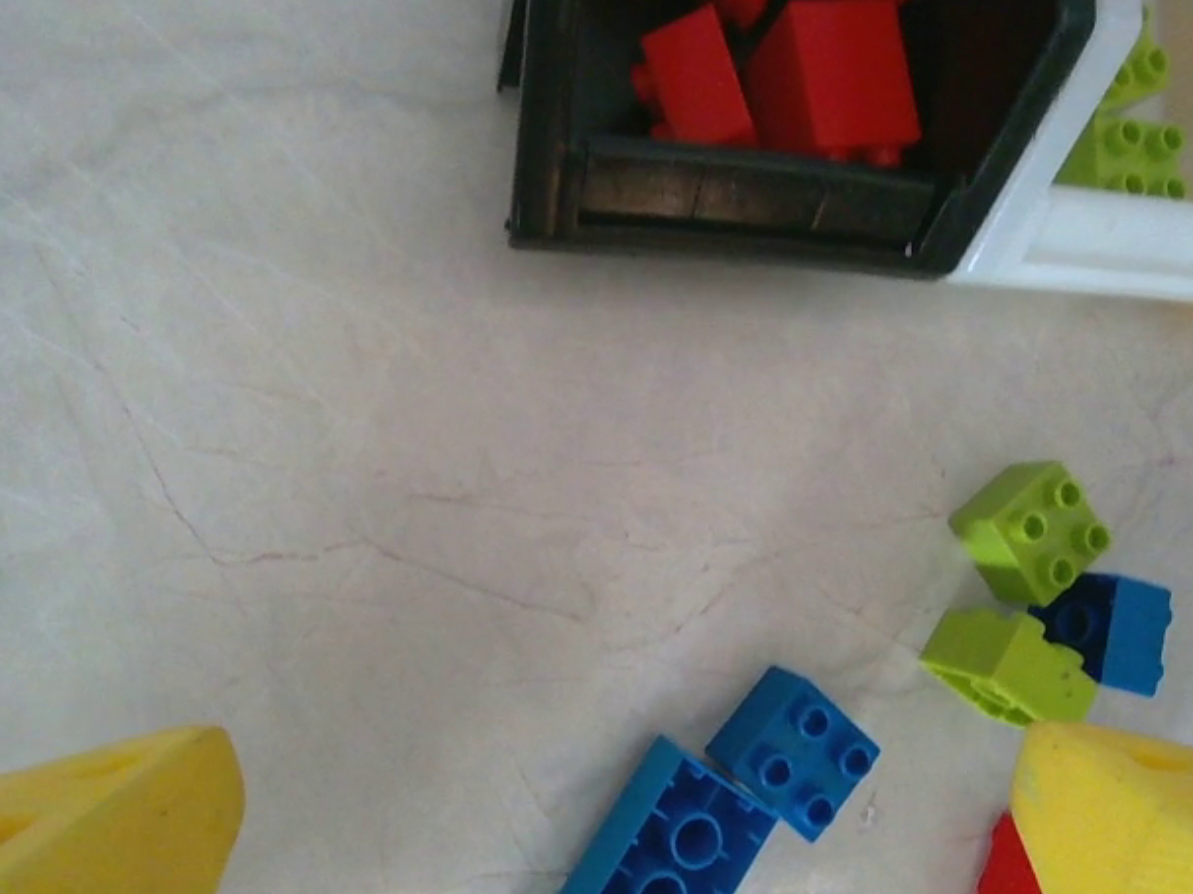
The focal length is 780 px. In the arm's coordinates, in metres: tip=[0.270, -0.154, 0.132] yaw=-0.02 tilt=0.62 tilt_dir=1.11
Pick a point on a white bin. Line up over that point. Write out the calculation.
White bin: at (1103, 251)
Spot straight below the gripper: (497, 650)
Offset right in the image ≈ 0.160 m
Offset up in the image ≈ 0.107 m
Image right, in the arm's axes = (cos(yaw), sin(yaw)) = (cos(-0.02), sin(-0.02)) = (1.000, -0.020)
Image up, in the arm's axes = (-sin(yaw), cos(yaw)) = (0.020, 1.000)
Move = offset right · image right + offset up · image up = 0.160 · (1.000, -0.020) + 0.107 · (0.020, 1.000) = (0.162, 0.104) m
Target = tip + move = (0.270, -0.154) + (0.162, 0.104) = (0.432, -0.050) m
Length of the move = √(0.162² + 0.104²) = 0.193 m
Lined up before the move (within 0.02 m)? 0.193 ≥ 0.02, so no
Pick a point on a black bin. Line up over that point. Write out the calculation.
Black bin: at (788, 195)
Spot straight below the gripper: (497, 650)
Offset right in the image ≈ 0.063 m
Offset up in the image ≈ 0.110 m
Image right, in the arm's axes = (cos(yaw), sin(yaw)) = (cos(-0.02), sin(-0.02)) = (1.000, -0.020)
Image up, in the arm's axes = (-sin(yaw), cos(yaw)) = (0.020, 1.000)
Move = offset right · image right + offset up · image up = 0.063 · (1.000, -0.020) + 0.110 · (0.020, 1.000) = (0.065, 0.109) m
Target = tip + move = (0.270, -0.154) + (0.065, 0.109) = (0.335, -0.045) m
Length of the move = √(0.065² + 0.109²) = 0.127 m
Lined up before the move (within 0.02 m)? 0.127 ≥ 0.02, so no
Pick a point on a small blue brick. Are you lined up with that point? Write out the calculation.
Small blue brick: at (1125, 627)
Spot straight below the gripper: (497, 650)
Offset right in the image ≈ 0.171 m
Offset up in the image ≈ 0.002 m
Image right, in the arm's axes = (cos(yaw), sin(yaw)) = (cos(-0.02), sin(-0.02)) = (1.000, -0.020)
Image up, in the arm's axes = (-sin(yaw), cos(yaw)) = (0.020, 1.000)
Move = offset right · image right + offset up · image up = 0.171 · (1.000, -0.020) + 0.002 · (0.020, 1.000) = (0.171, -0.001) m
Target = tip + move = (0.270, -0.154) + (0.171, -0.001) = (0.441, -0.155) m
Length of the move = √(0.171² + (-0.001)²) = 0.171 m
Lined up (within 0.02 m)? 0.171 ≥ 0.02, so no
